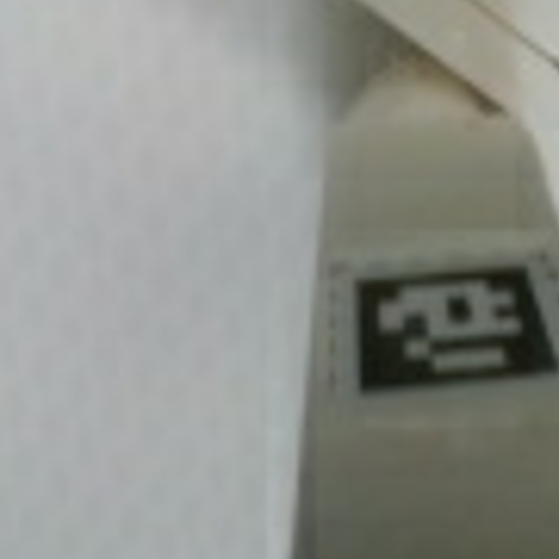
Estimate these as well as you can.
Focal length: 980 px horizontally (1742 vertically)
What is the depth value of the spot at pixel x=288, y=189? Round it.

about 18 centimetres

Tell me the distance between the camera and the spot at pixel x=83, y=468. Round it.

about 20 centimetres

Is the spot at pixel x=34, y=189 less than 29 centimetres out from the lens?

yes

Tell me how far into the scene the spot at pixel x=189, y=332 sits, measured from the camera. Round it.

about 19 centimetres

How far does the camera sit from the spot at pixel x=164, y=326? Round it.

about 19 centimetres

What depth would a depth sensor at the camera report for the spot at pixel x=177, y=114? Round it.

about 18 centimetres

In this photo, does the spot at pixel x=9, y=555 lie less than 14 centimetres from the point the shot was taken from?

no

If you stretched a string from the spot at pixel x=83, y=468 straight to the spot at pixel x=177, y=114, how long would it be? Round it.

about 4 centimetres

